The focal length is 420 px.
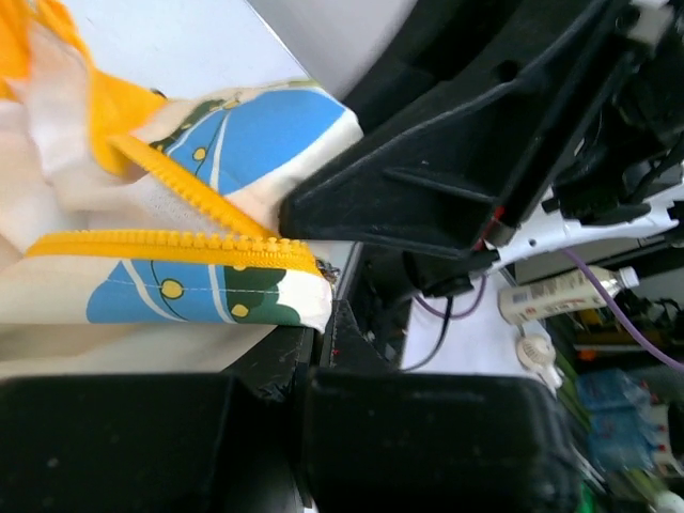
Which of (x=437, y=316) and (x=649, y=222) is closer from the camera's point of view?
(x=649, y=222)

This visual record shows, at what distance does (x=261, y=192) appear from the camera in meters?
0.12

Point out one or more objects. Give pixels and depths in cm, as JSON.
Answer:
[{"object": "zip teeth", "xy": [182, 244], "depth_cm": 12.6}]

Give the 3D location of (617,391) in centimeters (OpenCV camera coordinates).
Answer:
(240.6, 114.7, 362.9)

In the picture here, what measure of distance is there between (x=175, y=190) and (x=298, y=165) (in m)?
0.05

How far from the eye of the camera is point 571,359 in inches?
154.21

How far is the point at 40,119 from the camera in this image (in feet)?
0.91

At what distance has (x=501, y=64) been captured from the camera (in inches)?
4.81

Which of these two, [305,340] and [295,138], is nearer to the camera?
[305,340]

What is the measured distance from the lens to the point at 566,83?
0.14 m

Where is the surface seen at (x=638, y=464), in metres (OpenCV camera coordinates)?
(2.405, 1.654, 3.367)

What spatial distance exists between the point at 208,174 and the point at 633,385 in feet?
14.60

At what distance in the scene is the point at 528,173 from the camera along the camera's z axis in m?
0.15

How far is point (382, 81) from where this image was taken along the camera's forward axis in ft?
0.45

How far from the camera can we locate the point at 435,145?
13.0 cm

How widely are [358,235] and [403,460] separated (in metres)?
0.11

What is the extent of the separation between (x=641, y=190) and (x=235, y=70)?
1.382 feet

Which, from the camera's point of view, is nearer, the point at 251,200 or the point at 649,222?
the point at 251,200
